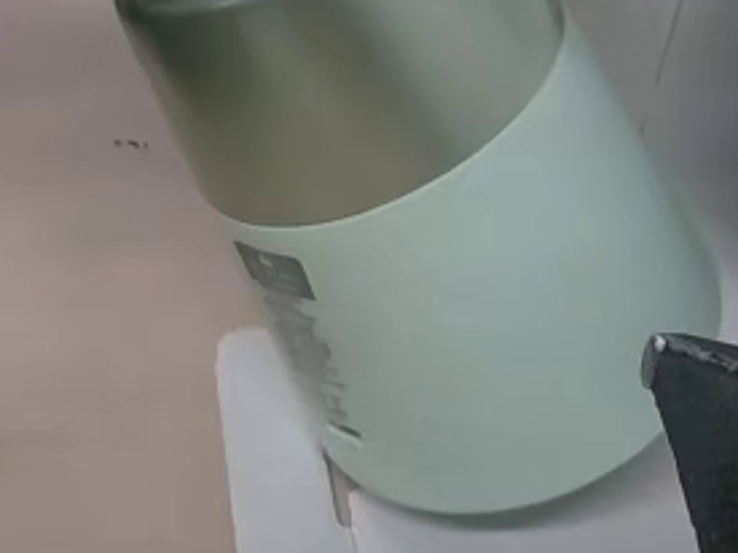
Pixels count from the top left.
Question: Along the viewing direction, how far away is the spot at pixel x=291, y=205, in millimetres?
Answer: 167 mm

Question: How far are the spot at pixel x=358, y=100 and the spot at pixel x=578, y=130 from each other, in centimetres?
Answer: 4.1 cm

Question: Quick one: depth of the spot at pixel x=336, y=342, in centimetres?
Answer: 18.4 cm

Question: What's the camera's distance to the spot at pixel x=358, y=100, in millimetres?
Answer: 155 mm

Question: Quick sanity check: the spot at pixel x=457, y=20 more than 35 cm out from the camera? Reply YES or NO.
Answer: NO

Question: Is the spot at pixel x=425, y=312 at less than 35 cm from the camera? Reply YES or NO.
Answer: YES

